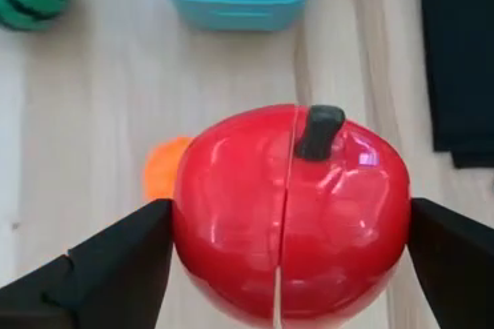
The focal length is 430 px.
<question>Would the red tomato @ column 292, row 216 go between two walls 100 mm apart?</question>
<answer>Yes.</answer>
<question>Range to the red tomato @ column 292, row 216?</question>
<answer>86 mm.</answer>
